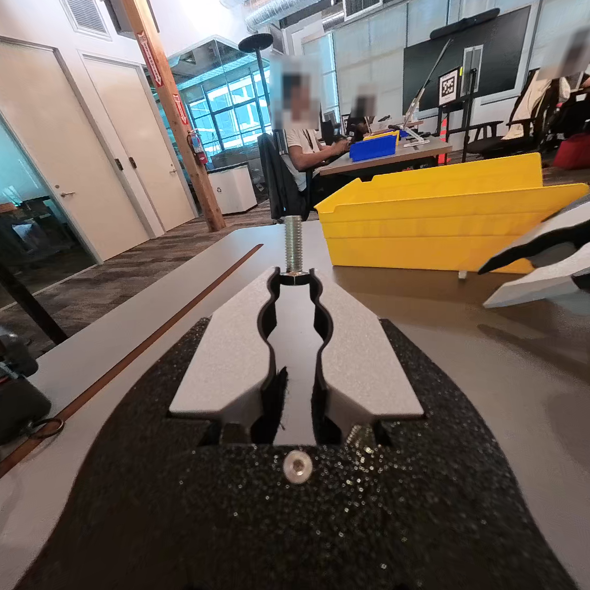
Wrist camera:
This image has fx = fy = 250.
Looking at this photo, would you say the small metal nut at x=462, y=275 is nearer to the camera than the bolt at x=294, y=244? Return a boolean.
False

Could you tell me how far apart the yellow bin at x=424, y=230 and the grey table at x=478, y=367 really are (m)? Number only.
0.188

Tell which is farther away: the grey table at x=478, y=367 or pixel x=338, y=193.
pixel x=338, y=193

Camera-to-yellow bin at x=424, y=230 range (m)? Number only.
0.323

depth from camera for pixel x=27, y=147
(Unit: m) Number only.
2.712

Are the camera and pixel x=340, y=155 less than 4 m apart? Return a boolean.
True

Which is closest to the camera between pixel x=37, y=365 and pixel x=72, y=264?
pixel x=37, y=365

